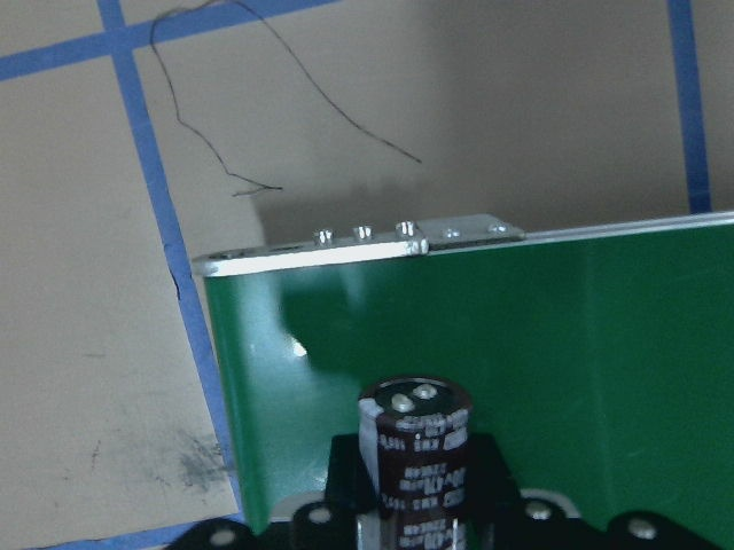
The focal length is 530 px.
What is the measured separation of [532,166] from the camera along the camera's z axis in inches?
9.48

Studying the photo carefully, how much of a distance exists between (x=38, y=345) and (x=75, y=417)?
4.1cm

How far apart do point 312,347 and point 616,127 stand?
0.548ft

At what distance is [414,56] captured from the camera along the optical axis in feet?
0.768

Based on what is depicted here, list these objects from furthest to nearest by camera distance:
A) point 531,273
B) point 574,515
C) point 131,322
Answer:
point 131,322 → point 531,273 → point 574,515

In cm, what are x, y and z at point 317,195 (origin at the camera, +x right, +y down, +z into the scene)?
(-2.5, -3.7, 24.6)

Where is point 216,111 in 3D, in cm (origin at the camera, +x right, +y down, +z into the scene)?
(-7.1, -7.4, 24.0)

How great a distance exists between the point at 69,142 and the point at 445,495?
0.225m

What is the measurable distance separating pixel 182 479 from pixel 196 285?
10.3 cm

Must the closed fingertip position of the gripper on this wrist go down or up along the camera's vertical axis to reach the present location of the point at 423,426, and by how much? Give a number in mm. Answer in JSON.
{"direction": "up", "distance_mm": 20}

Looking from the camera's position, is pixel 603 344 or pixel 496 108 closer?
pixel 603 344

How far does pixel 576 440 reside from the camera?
191mm

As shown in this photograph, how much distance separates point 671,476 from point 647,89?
161 mm

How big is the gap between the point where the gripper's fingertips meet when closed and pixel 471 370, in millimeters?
43

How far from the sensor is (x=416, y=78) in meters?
0.236

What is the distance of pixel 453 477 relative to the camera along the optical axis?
0.137m

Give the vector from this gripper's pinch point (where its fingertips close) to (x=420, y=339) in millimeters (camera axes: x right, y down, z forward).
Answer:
(5, -35, 25)

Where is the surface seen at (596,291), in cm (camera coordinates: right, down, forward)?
(7.7, 0.6, 18.2)

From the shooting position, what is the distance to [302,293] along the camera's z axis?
183 millimetres

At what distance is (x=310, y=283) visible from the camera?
0.182 m

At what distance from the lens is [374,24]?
232 mm

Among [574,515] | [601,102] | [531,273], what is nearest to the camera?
[574,515]

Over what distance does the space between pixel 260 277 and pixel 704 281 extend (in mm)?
152

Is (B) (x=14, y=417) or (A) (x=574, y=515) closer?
(A) (x=574, y=515)

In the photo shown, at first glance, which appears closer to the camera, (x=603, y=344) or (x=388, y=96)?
(x=603, y=344)

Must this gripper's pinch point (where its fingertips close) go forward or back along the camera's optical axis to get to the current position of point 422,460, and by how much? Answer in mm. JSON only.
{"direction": "back", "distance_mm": 28}

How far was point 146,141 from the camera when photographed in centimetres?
24.3
